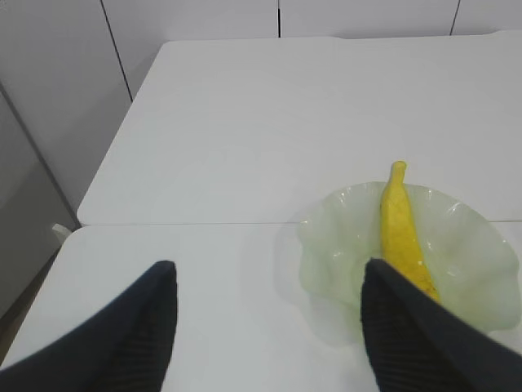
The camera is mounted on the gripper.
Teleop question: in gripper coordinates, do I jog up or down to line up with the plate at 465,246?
Down
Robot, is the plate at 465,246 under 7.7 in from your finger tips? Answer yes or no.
No
